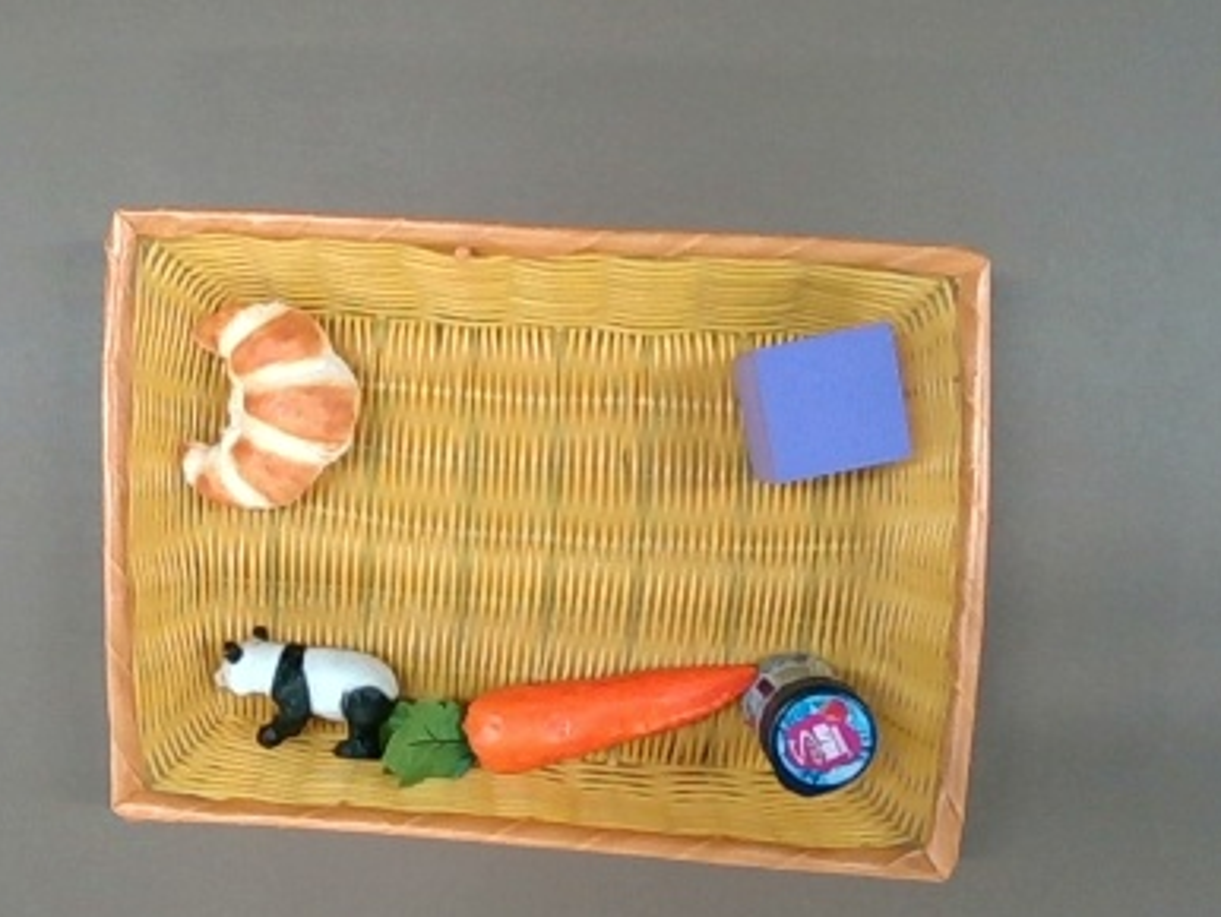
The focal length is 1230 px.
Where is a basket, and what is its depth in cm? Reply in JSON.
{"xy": [542, 510], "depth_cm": 61.6}
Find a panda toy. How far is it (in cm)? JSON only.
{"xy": [311, 678], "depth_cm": 60.2}
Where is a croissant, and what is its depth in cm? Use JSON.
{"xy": [289, 425], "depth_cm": 57.4}
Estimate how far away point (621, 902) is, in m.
0.63
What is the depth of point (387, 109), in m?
0.61
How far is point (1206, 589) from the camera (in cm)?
59.9
